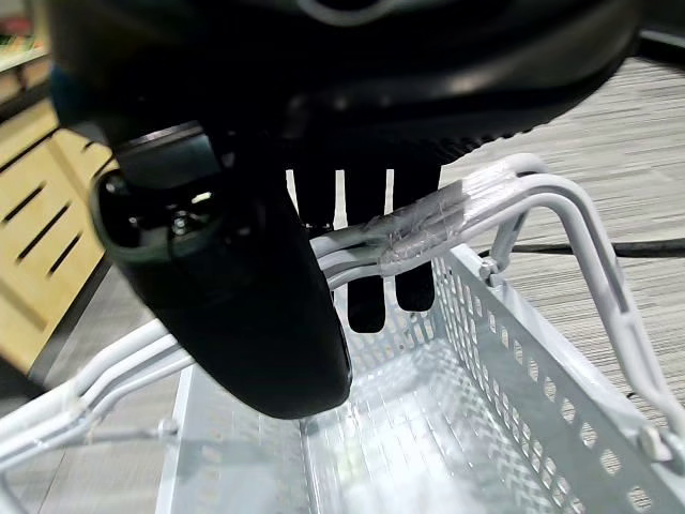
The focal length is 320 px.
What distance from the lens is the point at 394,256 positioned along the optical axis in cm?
11.3

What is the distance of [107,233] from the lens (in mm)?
53

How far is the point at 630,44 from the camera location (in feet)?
0.16

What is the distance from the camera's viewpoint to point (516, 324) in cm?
23.4

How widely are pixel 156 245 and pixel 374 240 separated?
0.251 ft

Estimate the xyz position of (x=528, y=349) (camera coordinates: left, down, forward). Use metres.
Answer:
(-0.132, 0.058, 0.231)

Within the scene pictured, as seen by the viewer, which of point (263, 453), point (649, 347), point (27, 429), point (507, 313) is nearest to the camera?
point (649, 347)

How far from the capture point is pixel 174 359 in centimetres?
16.1

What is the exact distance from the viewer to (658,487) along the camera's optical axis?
151 mm

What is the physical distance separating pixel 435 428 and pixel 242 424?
8.81 inches

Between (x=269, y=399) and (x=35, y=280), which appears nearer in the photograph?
(x=269, y=399)

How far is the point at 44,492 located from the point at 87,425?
91.5 centimetres

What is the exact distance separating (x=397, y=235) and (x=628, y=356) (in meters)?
0.09

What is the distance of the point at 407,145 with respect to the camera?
6.3cm

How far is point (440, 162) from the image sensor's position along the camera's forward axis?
0.259ft

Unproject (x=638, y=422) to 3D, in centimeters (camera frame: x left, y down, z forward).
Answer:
(-15.1, 7.9, 16.3)

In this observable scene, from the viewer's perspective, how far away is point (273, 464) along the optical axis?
1.070 ft

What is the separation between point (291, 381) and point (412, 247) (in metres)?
0.06

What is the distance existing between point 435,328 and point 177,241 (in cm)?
44.1

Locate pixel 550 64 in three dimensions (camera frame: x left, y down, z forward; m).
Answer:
(-0.031, -0.031, 0.049)

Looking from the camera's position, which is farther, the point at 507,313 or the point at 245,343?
the point at 507,313

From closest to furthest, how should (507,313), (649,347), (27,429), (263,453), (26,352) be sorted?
(649,347) → (27,429) → (507,313) → (263,453) → (26,352)

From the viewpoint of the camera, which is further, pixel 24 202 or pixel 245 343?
pixel 24 202
